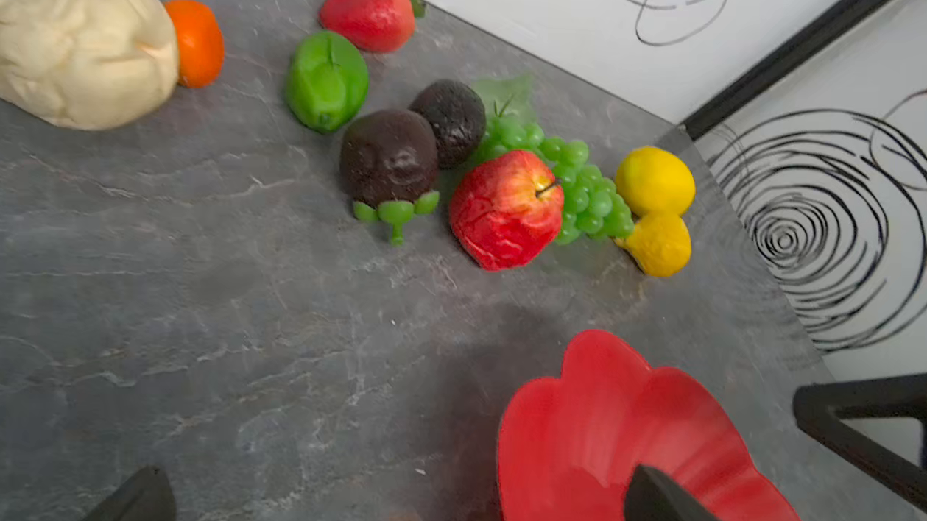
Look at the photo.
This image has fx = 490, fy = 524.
farther one between the red flower-shaped fruit bowl and the pear - The pear.
estimated 3D distance, the pear at (x=659, y=244) to the red flower-shaped fruit bowl at (x=580, y=447) - 0.224 meters.
gripper opening for the pear - 0.052 meters.
